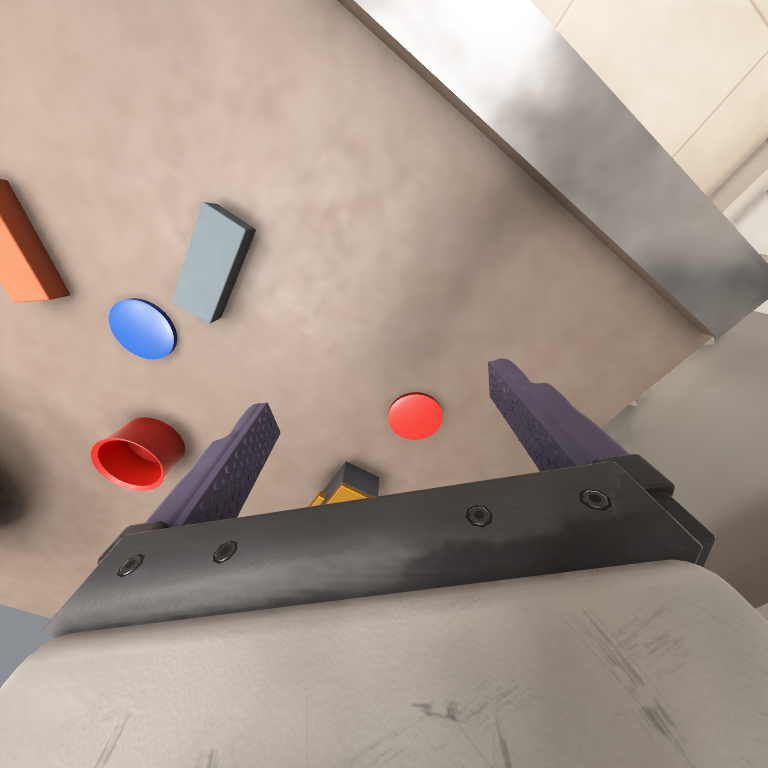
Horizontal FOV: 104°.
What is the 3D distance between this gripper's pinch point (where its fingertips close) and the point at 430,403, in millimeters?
313

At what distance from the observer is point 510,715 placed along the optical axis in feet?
0.106

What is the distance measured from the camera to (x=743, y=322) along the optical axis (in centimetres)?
51.7

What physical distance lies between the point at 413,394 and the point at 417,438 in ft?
0.271

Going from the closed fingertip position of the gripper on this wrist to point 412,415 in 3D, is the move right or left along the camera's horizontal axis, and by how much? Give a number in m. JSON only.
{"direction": "right", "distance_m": 0.047}

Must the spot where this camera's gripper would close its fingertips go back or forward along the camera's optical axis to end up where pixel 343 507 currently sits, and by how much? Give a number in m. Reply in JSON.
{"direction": "back", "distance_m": 0.089}

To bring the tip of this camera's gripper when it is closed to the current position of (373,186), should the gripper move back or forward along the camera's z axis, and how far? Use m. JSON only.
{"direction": "forward", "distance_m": 0.184}

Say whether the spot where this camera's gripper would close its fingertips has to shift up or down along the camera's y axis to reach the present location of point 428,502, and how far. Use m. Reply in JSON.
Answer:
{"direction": "down", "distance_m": 0.016}

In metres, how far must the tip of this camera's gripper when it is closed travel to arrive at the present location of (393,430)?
0.338

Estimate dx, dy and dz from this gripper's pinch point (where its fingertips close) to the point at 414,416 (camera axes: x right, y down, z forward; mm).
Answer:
(51, 43, 315)

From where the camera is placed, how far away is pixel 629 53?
0.951 m

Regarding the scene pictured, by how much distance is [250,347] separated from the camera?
0.431 m

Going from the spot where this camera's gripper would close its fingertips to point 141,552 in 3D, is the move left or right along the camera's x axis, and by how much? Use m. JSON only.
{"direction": "left", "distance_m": 0.049}

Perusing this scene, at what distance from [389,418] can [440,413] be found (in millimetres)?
80

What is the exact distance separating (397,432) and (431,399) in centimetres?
8.0

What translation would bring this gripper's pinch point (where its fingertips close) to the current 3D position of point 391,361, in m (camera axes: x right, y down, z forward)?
(0.014, -0.040, 0.283)

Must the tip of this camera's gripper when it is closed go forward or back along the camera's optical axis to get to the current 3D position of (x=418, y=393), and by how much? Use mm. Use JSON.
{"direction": "forward", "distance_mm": 302}

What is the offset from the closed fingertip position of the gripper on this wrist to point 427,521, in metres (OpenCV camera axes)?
(0.011, 0.018, -0.096)

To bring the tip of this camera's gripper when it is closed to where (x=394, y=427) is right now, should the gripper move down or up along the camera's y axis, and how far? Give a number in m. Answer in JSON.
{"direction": "down", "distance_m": 0.062}

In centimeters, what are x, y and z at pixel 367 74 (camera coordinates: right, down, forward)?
(-1.6, -30.4, 29.4)
